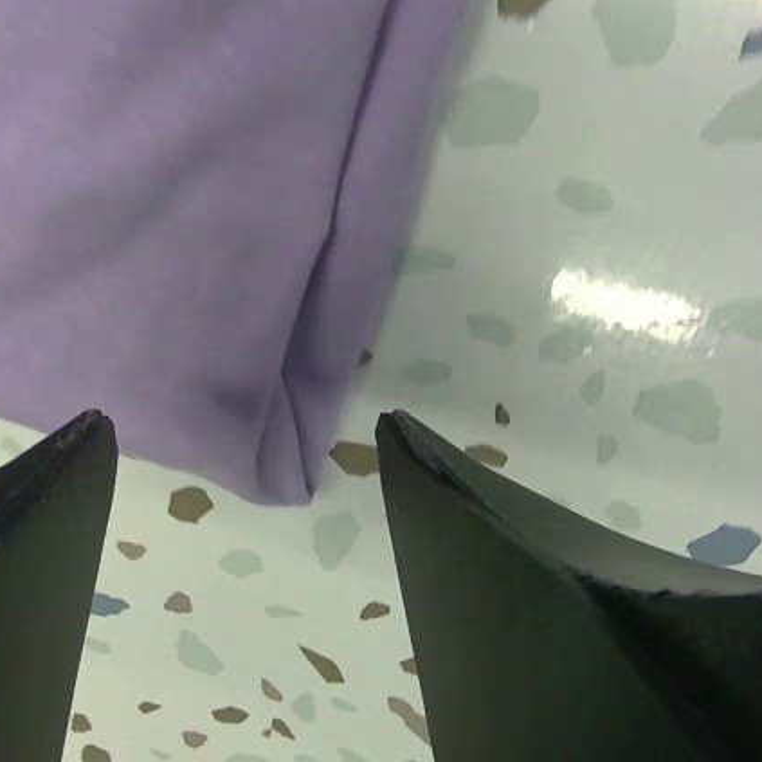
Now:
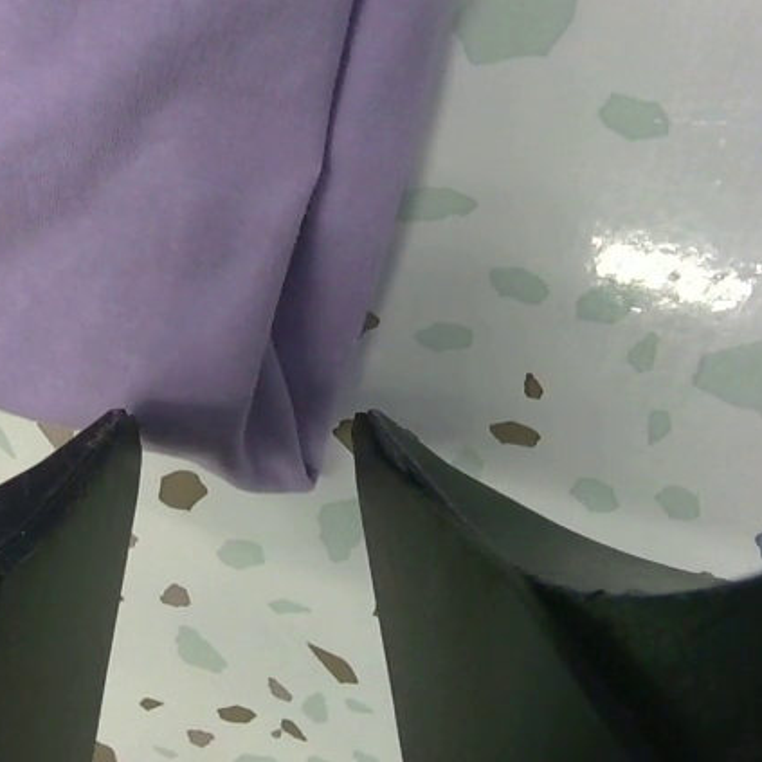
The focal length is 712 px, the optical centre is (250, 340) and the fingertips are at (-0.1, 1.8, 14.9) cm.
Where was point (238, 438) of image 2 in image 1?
[250, 456]
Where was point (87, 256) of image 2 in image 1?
[124, 296]
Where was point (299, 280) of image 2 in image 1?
[308, 319]
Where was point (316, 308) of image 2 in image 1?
[321, 344]
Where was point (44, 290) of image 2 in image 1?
[83, 324]
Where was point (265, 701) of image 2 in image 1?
[257, 701]
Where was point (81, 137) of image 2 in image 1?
[127, 197]
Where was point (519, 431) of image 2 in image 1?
[490, 453]
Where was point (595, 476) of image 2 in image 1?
[554, 492]
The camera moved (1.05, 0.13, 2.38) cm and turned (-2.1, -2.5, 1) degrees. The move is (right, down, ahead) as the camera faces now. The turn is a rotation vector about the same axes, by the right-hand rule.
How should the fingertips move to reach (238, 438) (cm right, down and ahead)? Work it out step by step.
In image 1: (250, 456)
Lens distortion: small
Corrected for the turn = (250, 456) rotated by (2.1, 2.5, -1) degrees = (283, 429)
Shift in x = 283 - 238 = 45 px
Pixels from centre = 283 - 250 = 33 px
Depth = (focal length * move right - pixels from centre * move ahead) / shift = (712 * 1.05 - 33 * 2.38) / 45 = (747.6 - 78.54) / 45 = 669.06 / 45 = 14.9 cm
Right of the camera = (x - centre x) * depth / focal length = (238 - 250) * 14.9 / 712 = -0.3 cm
Down from the camera = (y - centre y) * depth / focal length = (438 - 340) * 14.9 / 712 = 2.1 cm
From the fingertips = (right, down, depth) - fingertips = (-0.3, 2.1, 14.9) - (-0.1, 1.8, 14.9) = (-0.2, 0.3, 0.0) cm
Would closing now pinch that exact spot? yes
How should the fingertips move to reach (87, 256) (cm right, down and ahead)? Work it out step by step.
In image 1: (124, 296)
Lens distortion: small
Corrected for the turn = (124, 296) rotated by (2.1, 2.5, -1) degrees = (155, 272)
Shift in x = 155 - 87 = 68 px
Pixels from centre = 155 - 250 = -95 px
Depth = (focal length * move right - pixels from centre * move ahead) / shift = (712 * 1.05 - (-95) * 2.38) / 68 = (747.6 - (-226.1)) / 68 = 973.7 / 68 = 14.3 cm
Right of the camera = (x - centre x) * depth / focal length = (87 - 250) * 14.3 / 712 = -3.3 cm
Down from the camera = (y - centre y) * depth / focal length = (256 - 340) * 14.3 / 712 = -1.7 cm
From the fingertips = (right, down, depth) - fingertips = (-3.3, -1.7, 14.3) - (-0.1, 1.8, 14.9) = (-3.2, -3.5, -0.6) cm
Would closing now pinch that exact spot? no
